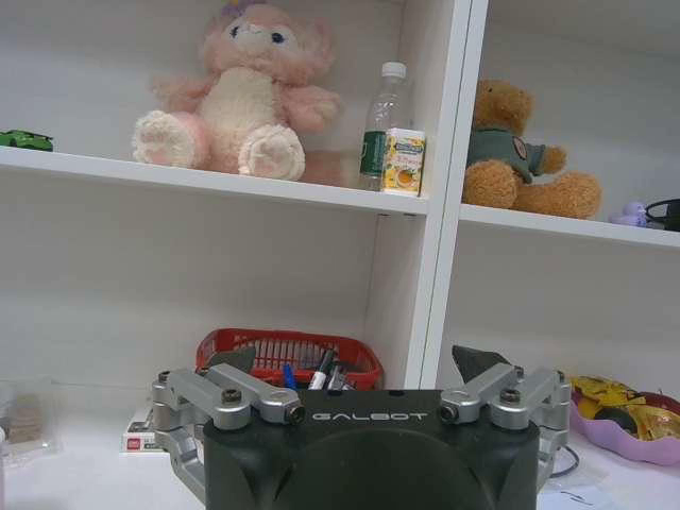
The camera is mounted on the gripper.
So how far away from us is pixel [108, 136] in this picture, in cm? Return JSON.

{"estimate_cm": 63.5}

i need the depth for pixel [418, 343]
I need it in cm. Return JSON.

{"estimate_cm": 48.3}

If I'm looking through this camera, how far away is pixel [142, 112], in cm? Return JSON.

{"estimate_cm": 63.7}

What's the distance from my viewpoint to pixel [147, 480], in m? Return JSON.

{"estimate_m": 0.458}

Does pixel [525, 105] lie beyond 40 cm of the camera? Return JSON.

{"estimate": true}

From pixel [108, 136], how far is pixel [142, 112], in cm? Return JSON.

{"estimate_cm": 6.4}

